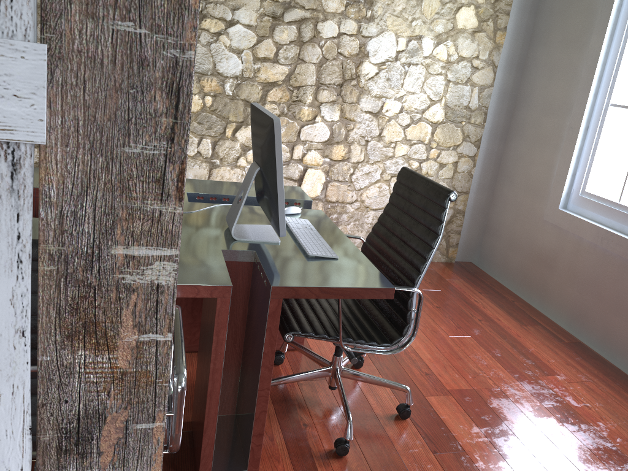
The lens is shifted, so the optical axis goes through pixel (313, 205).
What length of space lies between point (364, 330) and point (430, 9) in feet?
8.27

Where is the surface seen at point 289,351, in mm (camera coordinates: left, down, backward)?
(124, 734, -2720)

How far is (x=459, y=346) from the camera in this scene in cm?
303

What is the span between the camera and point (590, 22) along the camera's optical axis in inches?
137

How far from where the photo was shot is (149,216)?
0.73m

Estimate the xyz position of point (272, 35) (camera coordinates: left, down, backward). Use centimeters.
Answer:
(27, -109, -350)

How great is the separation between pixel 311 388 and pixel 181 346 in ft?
3.94

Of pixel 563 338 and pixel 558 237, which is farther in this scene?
pixel 558 237

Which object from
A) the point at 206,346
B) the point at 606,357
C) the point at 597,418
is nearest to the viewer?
the point at 206,346

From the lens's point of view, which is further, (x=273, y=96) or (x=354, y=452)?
(x=273, y=96)

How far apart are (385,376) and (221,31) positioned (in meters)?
2.27

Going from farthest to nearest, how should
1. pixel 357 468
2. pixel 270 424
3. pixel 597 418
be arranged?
pixel 597 418
pixel 270 424
pixel 357 468

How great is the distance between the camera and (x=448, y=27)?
3.81 m

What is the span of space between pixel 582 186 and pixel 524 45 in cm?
118

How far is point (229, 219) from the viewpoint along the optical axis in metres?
2.10

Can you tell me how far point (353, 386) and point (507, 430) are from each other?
2.26 ft

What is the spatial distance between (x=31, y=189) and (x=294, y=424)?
70.0 inches

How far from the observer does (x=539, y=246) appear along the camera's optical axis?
380 cm

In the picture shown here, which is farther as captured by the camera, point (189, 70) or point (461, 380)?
point (461, 380)

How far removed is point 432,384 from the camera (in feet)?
8.58

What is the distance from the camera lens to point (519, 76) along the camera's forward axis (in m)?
4.09

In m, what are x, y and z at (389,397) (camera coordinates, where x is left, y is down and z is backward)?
(-0.34, 0.87, -2.46)

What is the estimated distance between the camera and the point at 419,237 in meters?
2.13
